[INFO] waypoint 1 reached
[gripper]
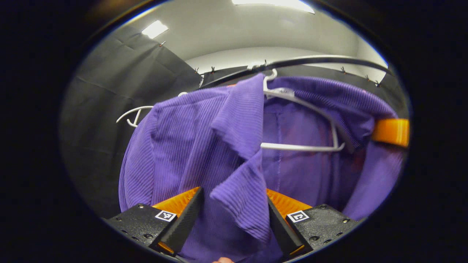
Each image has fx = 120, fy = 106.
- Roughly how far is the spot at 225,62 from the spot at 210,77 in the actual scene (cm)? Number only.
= 106.3
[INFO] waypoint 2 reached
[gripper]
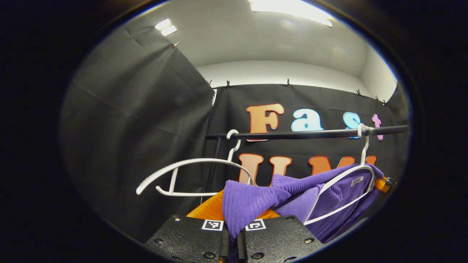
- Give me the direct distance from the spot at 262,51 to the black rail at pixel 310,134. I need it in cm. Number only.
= 216.3
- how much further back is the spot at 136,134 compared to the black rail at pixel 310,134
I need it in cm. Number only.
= 19.6
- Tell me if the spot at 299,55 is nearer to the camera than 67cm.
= No
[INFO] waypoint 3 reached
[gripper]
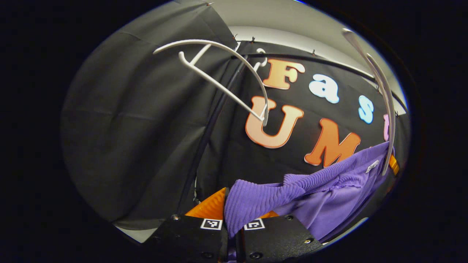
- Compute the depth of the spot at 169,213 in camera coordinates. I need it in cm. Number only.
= 64.3
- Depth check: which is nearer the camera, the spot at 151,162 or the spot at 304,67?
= spot at 151,162
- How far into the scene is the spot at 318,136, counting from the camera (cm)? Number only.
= 55.3
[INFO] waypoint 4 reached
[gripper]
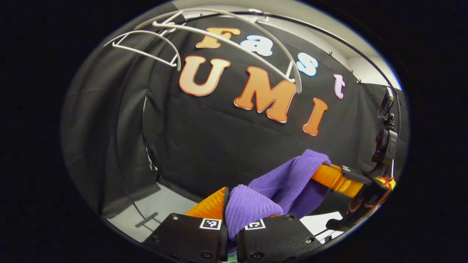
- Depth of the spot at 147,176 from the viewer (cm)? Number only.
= 77.2
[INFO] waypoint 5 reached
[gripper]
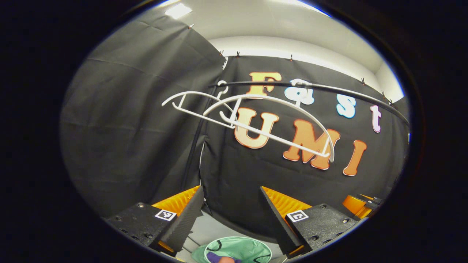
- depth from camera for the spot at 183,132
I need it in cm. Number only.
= 84.7
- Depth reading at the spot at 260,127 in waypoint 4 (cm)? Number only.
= 72.7
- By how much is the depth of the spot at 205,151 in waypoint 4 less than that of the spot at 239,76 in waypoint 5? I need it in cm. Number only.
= 18.0
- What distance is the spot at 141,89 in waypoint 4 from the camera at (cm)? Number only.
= 60.0
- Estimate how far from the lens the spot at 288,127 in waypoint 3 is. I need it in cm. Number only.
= 63.0
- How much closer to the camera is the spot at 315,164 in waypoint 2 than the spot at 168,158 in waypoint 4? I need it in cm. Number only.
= 31.5
